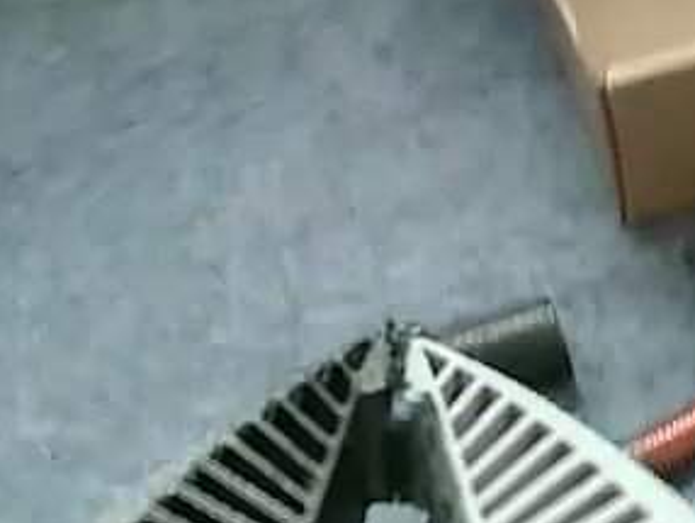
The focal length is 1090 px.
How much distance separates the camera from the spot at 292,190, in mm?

Around 279 mm

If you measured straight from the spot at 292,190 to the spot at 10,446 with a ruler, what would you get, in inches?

Around 3.4 in

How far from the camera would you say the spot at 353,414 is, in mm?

Around 117 mm

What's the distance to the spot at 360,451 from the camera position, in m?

Around 0.119 m

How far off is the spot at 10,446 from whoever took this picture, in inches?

Around 10.3 in

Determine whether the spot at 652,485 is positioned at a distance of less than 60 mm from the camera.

No

